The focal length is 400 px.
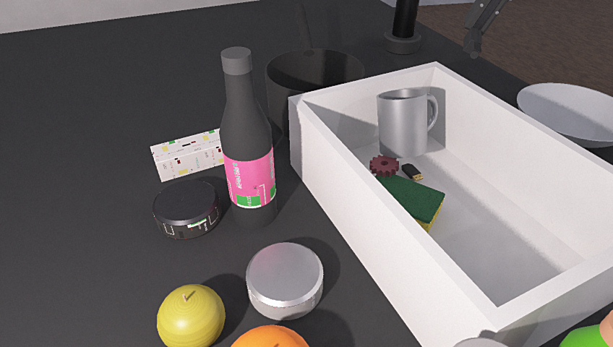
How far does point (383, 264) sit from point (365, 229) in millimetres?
43

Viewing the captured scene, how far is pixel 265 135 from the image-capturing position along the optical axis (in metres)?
0.45

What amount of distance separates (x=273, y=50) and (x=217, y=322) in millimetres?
726

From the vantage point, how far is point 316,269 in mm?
435

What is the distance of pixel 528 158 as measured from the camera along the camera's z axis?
516mm

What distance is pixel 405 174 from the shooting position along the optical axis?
0.60 meters

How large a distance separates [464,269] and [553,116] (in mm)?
426

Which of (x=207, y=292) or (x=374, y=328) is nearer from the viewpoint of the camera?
(x=207, y=292)

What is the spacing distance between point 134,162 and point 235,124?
287 millimetres

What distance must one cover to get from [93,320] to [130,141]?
1.103 ft

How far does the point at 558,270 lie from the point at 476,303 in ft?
0.77

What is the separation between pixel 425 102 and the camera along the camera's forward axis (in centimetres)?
53.5

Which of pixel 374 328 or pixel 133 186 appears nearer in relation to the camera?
pixel 374 328

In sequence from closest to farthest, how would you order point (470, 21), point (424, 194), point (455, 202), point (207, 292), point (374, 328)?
point (207, 292)
point (374, 328)
point (424, 194)
point (455, 202)
point (470, 21)

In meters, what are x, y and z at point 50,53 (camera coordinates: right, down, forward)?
(-0.615, -0.289, 0.953)

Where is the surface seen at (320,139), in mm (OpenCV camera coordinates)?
(17, -42, 490)

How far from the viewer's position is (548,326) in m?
0.36

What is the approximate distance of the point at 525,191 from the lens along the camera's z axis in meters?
0.54

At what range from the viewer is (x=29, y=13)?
1.04 metres

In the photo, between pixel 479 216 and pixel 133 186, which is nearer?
pixel 479 216

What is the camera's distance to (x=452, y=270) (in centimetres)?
33.2

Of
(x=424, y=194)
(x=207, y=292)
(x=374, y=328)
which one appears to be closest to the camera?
(x=207, y=292)

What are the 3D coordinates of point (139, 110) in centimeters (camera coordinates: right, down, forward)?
(-31.7, -11.8, 75.2)
